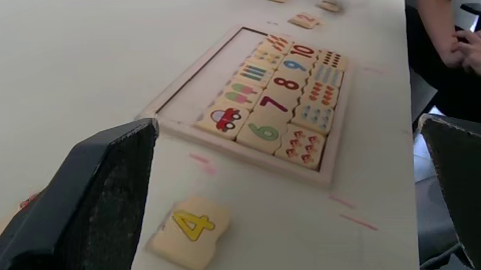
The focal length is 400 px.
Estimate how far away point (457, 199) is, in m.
0.087
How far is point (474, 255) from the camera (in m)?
0.081
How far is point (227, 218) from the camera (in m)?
0.204
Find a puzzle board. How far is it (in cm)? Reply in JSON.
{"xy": [264, 98], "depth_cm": 30.1}
